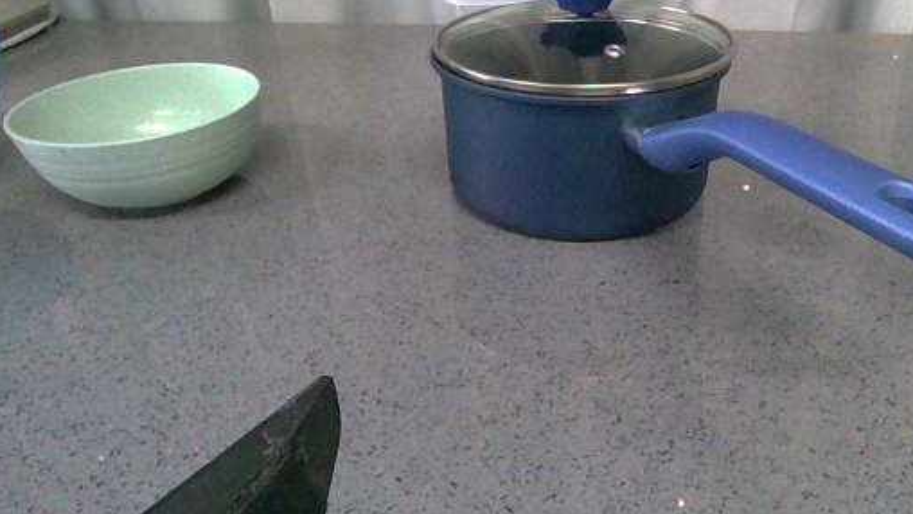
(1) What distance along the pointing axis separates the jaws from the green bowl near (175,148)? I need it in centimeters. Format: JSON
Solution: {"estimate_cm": 28.1}
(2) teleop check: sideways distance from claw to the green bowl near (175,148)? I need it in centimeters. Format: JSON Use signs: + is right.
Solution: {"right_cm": -21.6}
